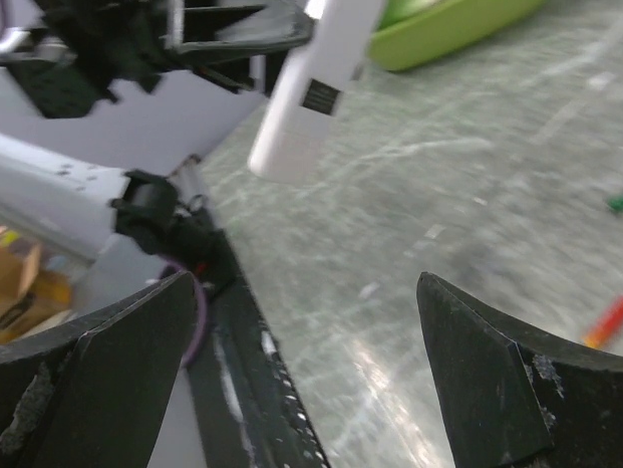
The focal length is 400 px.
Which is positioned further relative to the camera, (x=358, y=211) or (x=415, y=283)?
(x=358, y=211)

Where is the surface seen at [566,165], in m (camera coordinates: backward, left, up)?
(-0.344, -0.227, 0.061)

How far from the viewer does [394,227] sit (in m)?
0.42

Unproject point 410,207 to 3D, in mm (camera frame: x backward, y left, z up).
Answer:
(-421, -106, 29)

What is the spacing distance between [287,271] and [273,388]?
13.6cm

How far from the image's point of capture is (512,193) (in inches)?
14.20

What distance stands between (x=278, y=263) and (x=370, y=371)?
193mm

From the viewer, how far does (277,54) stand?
28.0 cm

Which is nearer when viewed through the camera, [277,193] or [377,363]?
[377,363]

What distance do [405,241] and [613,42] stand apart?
28.4 centimetres

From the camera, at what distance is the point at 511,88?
426 mm

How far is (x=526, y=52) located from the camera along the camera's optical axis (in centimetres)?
44.1

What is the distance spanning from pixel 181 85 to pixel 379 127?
0.41 metres

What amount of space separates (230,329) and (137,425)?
0.38 m

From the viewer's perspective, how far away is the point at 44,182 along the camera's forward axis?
0.45m

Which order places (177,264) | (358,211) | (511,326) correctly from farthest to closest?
1. (177,264)
2. (358,211)
3. (511,326)

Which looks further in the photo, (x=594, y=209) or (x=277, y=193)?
(x=277, y=193)

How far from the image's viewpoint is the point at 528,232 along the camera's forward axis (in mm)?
333

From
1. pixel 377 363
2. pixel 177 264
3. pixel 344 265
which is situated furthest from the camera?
pixel 177 264

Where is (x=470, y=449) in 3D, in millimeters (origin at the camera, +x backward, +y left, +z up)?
(-99, -40, -55)

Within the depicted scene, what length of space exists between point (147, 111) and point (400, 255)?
0.57 metres

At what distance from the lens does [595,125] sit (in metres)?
0.35

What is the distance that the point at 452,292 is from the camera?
0.12 m
